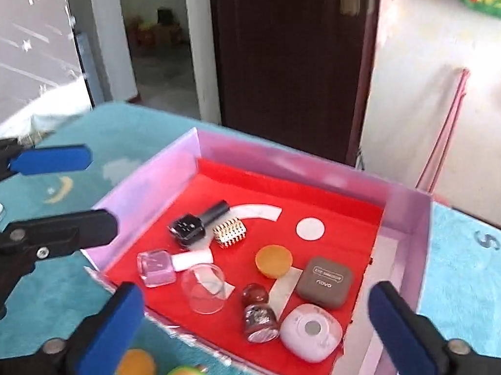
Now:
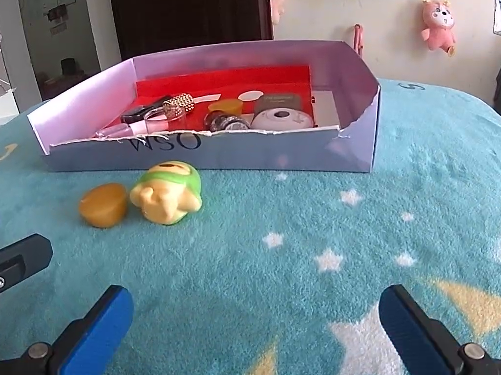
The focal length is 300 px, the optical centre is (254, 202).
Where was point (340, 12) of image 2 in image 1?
[450, 50]
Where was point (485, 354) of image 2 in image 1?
on the gripper
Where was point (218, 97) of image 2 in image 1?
[277, 214]
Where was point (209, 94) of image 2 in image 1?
[270, 204]
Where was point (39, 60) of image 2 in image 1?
[135, 4]
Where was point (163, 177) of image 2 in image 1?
out of view
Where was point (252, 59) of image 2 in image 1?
[325, 180]
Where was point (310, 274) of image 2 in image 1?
out of view
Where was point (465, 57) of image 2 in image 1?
out of view
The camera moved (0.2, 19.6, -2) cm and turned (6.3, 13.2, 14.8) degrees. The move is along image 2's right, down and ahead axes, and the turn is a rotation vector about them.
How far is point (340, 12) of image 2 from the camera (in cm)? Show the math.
Match in image 1: (450, 50)
Lens distortion: too large to triangulate
Estimated depth ≈ 104.7 cm
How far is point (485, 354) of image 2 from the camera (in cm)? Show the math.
Match in image 1: it moves with the camera, so can't triangulate
Estimated depth ≈ 5.7 cm
